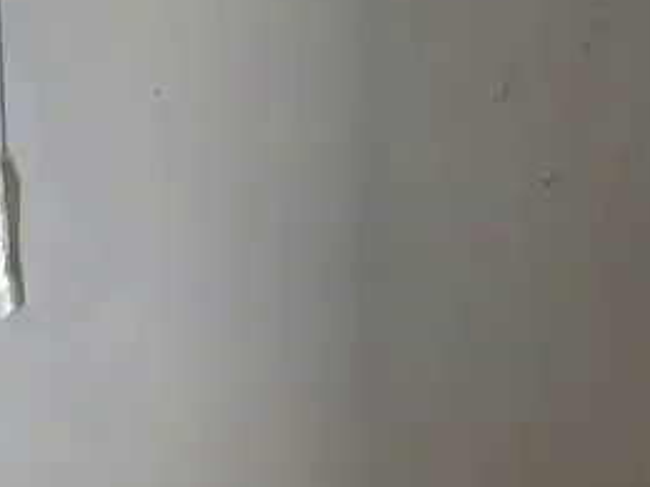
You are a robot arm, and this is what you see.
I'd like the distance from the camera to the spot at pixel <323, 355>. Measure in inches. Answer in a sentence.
The estimated depth of the spot at pixel <323, 355> from the camera is 22.6 inches.
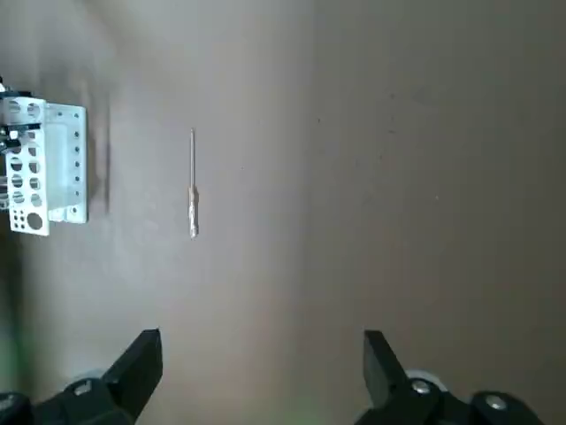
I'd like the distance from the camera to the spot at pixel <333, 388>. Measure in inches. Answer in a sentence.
The estimated depth of the spot at pixel <333, 388> from the camera is 26.3 inches.
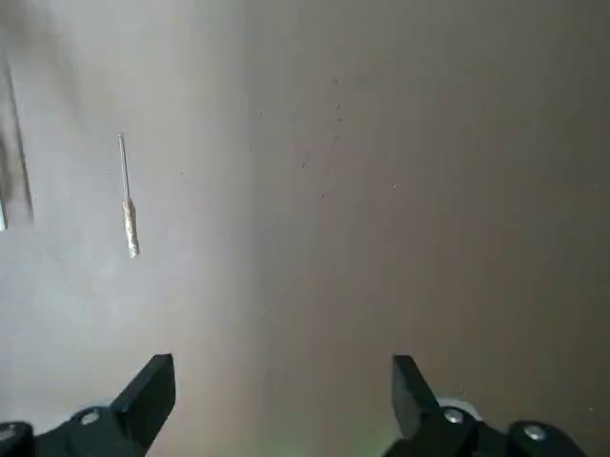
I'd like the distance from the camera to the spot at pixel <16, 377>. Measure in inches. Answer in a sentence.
The estimated depth of the spot at pixel <16, 377> from the camera is 25.4 inches.
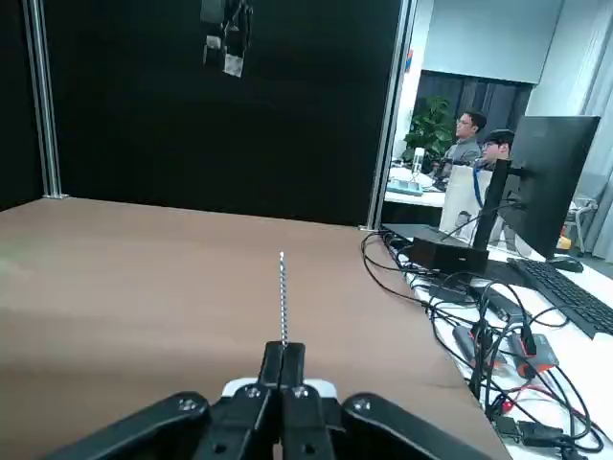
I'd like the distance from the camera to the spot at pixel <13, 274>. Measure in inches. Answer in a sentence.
The estimated depth of the spot at pixel <13, 274> from the camera is 29.9 inches.
